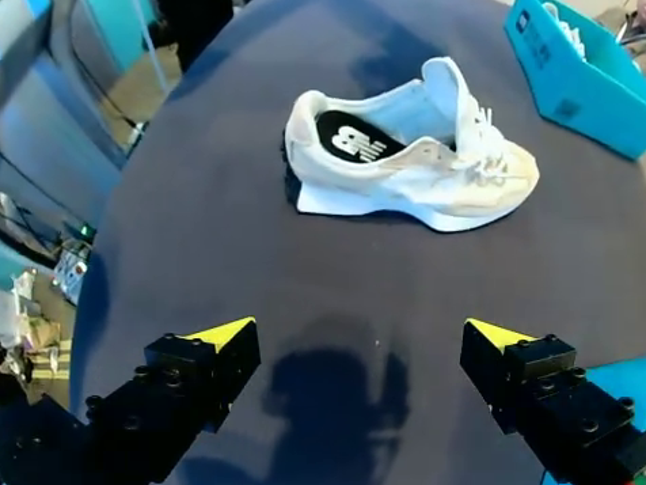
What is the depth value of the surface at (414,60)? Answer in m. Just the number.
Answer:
0.395
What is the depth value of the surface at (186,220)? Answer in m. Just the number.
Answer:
0.319
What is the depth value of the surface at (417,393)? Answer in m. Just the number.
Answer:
0.244
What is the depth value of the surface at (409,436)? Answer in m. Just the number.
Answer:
0.229
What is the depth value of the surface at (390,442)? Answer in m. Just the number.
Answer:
0.229
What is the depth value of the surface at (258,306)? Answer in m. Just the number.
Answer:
0.283
